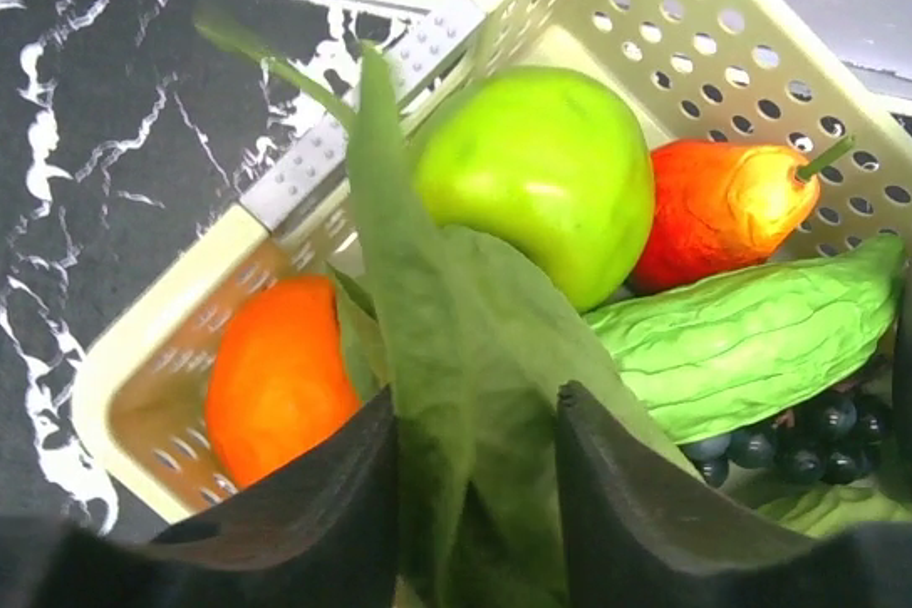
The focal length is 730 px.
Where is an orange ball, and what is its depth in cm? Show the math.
Position in the image: (277, 377)
Endpoints: (207, 396), (345, 365)
Apparent size = √((345 − 207)² + (396 − 365)²) = 141 px
True size ≈ 3.8 cm
Distance from the camera = focal length × true size ÷ apparent size = 730 × 3.8 ÷ 141 = 19.7 cm
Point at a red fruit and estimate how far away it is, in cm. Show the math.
Position in the image: (726, 200)
Endpoints: (740, 144), (741, 266)
Apparent size = √((741 − 740)² + (266 − 144)²) = 122 px
True size ≈ 3.6 cm
Distance from the camera = focal length × true size ÷ apparent size = 730 × 3.6 ÷ 122 = 21.5 cm
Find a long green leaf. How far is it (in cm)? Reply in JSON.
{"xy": [424, 277], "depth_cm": 13.5}
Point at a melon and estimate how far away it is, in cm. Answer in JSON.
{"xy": [540, 176], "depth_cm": 19.2}
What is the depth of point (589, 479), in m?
0.095
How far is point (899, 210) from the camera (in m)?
0.221
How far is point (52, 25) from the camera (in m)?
0.248
